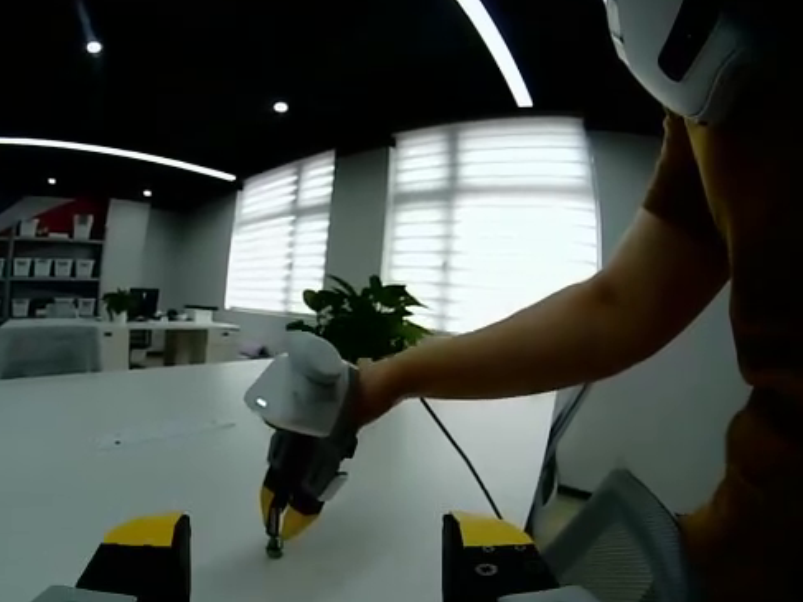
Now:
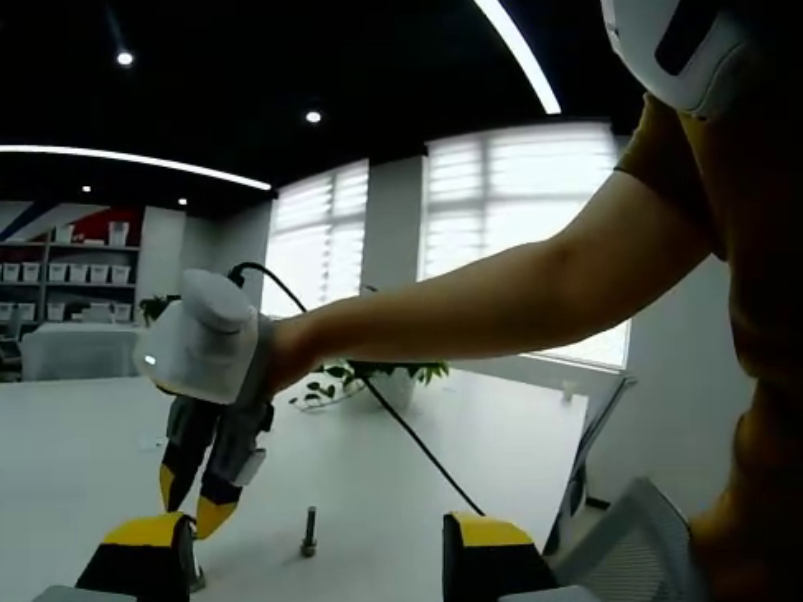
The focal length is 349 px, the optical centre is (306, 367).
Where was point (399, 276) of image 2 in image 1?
[363, 267]
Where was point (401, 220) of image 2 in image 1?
[366, 210]
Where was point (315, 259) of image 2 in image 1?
[279, 250]
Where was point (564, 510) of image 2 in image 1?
[538, 499]
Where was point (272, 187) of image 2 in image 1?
[238, 178]
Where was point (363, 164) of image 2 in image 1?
[329, 155]
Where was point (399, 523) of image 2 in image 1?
[367, 521]
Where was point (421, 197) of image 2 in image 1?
[387, 187]
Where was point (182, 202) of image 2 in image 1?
[146, 193]
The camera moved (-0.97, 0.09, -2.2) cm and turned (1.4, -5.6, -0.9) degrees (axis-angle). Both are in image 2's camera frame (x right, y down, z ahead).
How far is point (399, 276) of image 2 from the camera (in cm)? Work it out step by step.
Same point in image 1: (363, 267)
Lens distortion: small
Without the rotation = (363, 267) rotated by (-1.4, 5.6, 0.9) degrees = (400, 275)
Disparity in x = 400 - 399 = 1 px, too small to triangulate
Depth ≈ 275.5 cm
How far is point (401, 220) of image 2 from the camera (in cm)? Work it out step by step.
Same point in image 1: (366, 210)
Lens distortion: too large to triangulate
Depth ≈ 270.9 cm
